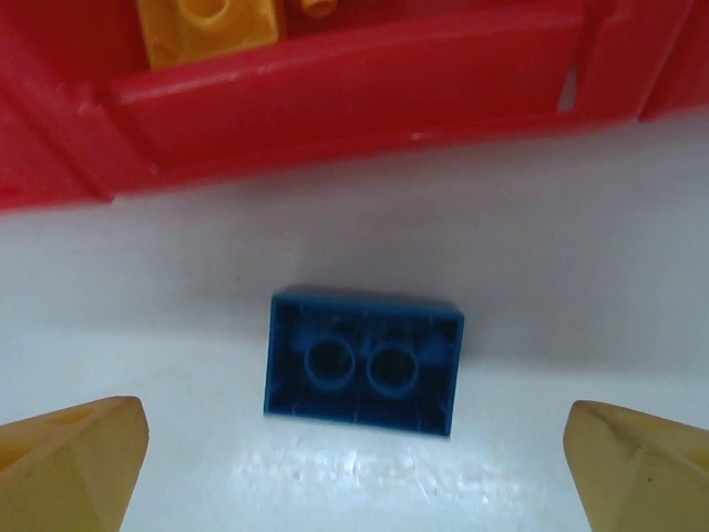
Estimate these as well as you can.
Operator: Give an estimate of the distance between the table at x=576, y=277 and the surface at x=649, y=235. Give it in mm. Just the number.
Robot: 23
Operator: Give an estimate of the distance between the red bins at x=332, y=100 and the surface at x=557, y=286. Give it in mm. Just the number.
Robot: 84
Operator: Give an estimate of the distance between the surface at x=111, y=262 and the surface at x=567, y=405. Give it in mm. Just the number.
Robot: 147
Operator: Give an estimate of the distance between the surface at x=72, y=370 and the surface at x=460, y=498. Give it in mm. Just the number.
Robot: 131
